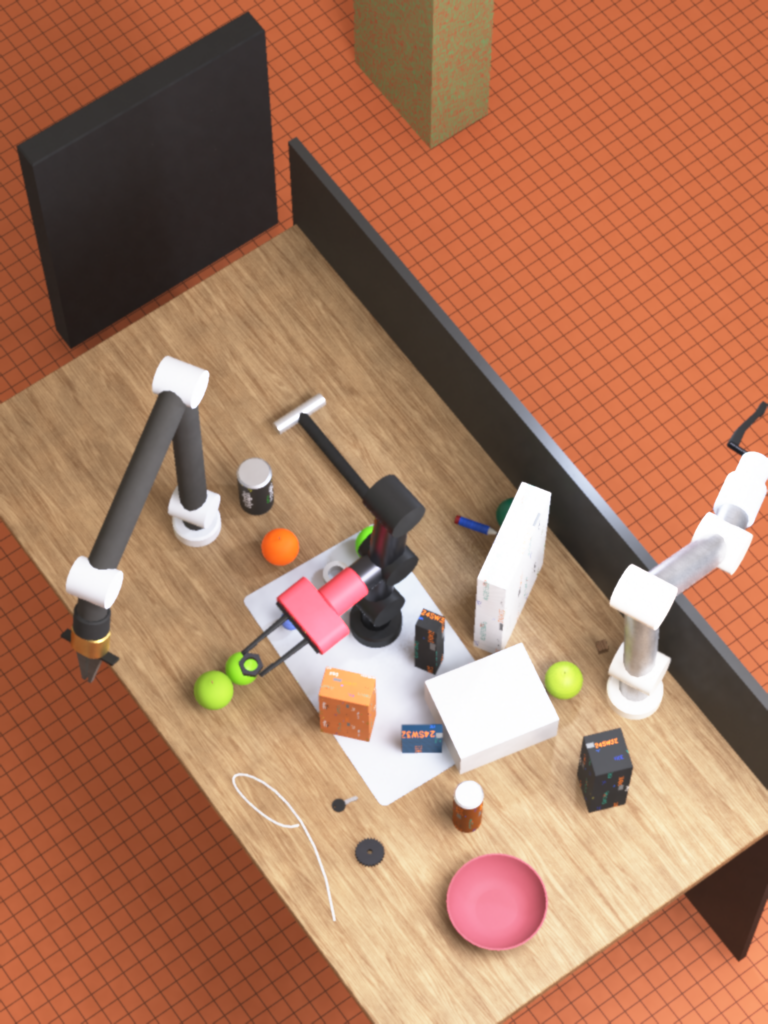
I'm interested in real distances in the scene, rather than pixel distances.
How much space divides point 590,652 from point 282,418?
75.6 centimetres

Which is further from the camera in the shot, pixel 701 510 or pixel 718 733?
pixel 701 510

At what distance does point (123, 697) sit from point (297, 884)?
1.20m

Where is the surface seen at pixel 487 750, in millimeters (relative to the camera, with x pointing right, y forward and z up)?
(187, 5037, -431)

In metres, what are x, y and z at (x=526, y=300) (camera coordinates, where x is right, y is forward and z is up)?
(0.334, 6.538, 0.496)

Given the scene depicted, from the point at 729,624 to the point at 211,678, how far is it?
1518mm

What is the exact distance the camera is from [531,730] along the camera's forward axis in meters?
5.04

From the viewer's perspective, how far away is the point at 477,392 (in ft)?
17.16

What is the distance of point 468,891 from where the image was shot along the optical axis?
4980mm

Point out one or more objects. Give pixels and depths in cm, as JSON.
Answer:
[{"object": "box", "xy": [491, 708], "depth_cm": 505.8}]

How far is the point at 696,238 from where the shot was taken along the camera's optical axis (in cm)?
661.3

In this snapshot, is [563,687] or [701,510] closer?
[563,687]

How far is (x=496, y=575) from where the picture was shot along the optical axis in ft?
16.19

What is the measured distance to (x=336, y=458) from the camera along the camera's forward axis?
5351 millimetres

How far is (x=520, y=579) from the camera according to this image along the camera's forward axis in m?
5.05

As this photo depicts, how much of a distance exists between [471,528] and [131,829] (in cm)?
116.4

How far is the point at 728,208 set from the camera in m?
6.65
